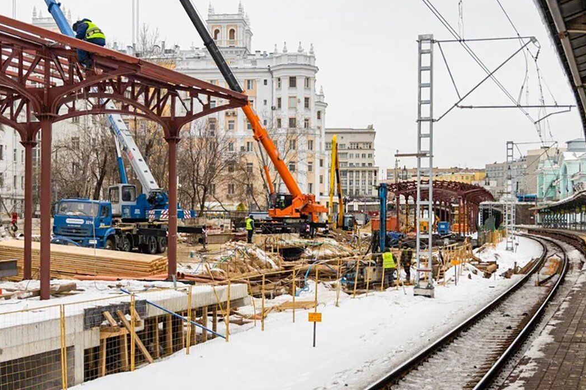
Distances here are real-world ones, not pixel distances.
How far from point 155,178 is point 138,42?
1325cm

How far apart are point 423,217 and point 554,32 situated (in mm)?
54466

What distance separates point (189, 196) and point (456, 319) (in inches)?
1828

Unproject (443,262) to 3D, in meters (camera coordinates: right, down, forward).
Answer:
(5.97, 2.71, 30.13)

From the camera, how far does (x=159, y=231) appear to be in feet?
109

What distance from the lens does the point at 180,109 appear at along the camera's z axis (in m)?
76.6

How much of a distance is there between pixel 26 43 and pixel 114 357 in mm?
6653

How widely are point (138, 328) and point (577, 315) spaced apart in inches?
451

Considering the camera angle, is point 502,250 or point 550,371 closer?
point 550,371

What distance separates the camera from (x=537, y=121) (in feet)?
91.7

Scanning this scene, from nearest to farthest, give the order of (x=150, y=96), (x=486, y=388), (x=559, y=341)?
(x=486, y=388) < (x=559, y=341) < (x=150, y=96)

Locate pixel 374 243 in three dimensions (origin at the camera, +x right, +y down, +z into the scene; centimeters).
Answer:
(311, 188, 2905)

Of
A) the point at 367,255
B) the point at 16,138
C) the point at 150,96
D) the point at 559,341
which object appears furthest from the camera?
the point at 16,138

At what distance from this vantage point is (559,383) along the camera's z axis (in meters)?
11.5

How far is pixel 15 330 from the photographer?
11189 millimetres

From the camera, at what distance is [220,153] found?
66388 mm

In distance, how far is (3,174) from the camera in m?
73.3

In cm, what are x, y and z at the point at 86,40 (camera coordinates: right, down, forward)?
(-474, -354, 1710)

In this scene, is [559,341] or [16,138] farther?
[16,138]

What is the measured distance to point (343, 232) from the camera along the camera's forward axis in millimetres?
48932

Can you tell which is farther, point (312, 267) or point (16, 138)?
point (16, 138)

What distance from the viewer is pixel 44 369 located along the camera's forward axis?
486 inches

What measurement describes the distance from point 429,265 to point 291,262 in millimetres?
6657
